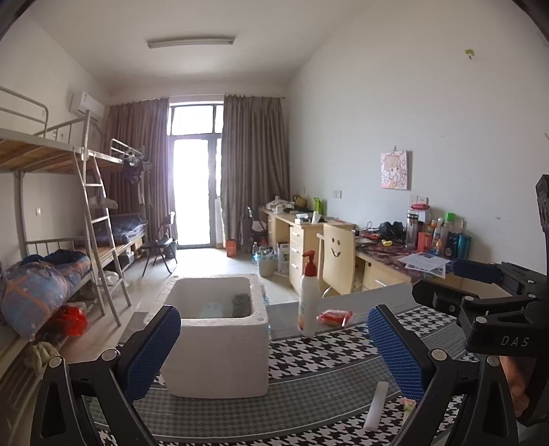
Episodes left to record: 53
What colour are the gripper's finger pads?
The gripper's finger pads are blue.

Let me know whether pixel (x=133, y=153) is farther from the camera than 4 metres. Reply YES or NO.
NO

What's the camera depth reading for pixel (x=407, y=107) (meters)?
1.31

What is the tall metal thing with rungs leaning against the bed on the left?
It is a ladder for the bunk bed.

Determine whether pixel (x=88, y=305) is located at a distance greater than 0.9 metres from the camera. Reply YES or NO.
YES

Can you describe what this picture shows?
A gripper faces a table holding a white open box and a pump bottle, in a dorm-style room with bunk beds, desks and a tall curtained glass door.

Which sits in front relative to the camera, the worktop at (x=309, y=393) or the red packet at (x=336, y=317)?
worktop

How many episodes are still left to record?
There are 53 episodes left to record.

